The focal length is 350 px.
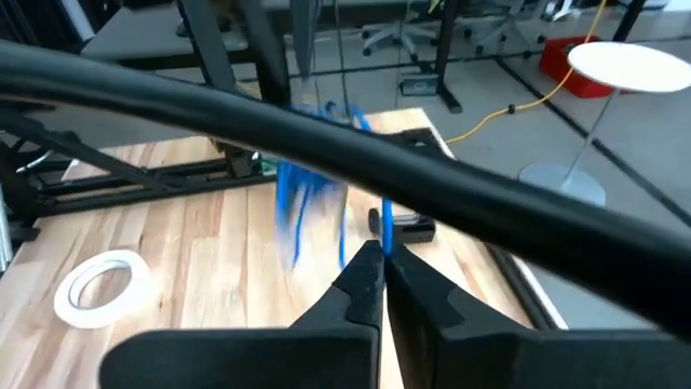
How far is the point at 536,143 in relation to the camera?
2.060m

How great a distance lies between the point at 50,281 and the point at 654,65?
184.0 cm

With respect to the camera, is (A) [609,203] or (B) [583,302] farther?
(A) [609,203]

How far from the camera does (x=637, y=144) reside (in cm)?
203.1

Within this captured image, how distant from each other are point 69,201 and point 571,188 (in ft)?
6.435

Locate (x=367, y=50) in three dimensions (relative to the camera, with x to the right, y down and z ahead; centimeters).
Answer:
(13.5, -126.7, 303.9)

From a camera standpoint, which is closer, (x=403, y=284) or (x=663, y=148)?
(x=403, y=284)

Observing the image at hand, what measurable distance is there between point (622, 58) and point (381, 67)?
175.2 centimetres

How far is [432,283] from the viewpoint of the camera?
0.076 metres

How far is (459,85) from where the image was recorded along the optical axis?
2.580 metres

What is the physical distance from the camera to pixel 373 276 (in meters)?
0.080

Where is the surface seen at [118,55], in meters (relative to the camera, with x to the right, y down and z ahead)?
(-0.509, -0.305, 0.753)

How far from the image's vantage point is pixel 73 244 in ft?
1.826

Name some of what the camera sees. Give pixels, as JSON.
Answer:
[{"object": "blue wire", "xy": [388, 229]}]

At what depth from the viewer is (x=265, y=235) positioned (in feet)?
1.848

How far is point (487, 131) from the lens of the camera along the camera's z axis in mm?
2151

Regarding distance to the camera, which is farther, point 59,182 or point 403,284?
point 59,182

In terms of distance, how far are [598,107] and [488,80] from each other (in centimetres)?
75.1
